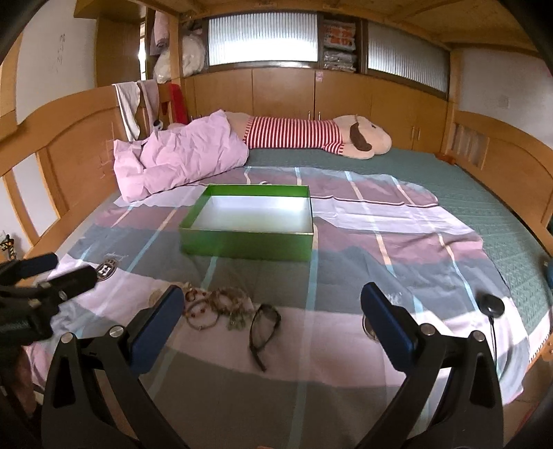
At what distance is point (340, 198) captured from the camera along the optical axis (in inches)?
25.30

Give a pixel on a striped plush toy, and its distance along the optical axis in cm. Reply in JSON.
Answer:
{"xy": [311, 136], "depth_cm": 104.7}

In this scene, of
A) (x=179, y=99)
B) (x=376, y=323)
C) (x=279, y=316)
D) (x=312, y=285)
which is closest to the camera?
(x=376, y=323)

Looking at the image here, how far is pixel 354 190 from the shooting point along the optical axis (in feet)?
2.258

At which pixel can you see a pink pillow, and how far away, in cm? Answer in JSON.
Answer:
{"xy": [180, 159], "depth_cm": 69.4}

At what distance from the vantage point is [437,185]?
2.510 feet

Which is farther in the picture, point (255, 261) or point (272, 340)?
point (255, 261)

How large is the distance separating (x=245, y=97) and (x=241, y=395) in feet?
4.556

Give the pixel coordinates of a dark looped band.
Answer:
(264, 325)

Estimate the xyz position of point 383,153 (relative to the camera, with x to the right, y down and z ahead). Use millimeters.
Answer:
(615, -399, 1035)

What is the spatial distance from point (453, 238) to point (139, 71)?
1.951 metres

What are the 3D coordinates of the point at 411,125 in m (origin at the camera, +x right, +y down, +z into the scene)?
(0.972, -0.704, 1.150)

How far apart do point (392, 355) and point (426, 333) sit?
1.8cm

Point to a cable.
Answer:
[491,306]

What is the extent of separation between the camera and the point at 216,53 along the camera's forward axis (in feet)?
3.343

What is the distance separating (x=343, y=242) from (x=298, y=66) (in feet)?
3.874

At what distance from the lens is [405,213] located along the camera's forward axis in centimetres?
56.8

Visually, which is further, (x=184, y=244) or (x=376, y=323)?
(x=184, y=244)

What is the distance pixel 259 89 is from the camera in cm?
111.6

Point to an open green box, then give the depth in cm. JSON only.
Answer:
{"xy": [245, 247], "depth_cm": 41.6}

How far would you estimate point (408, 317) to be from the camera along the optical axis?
7.0 cm

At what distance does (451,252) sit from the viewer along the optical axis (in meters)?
0.407
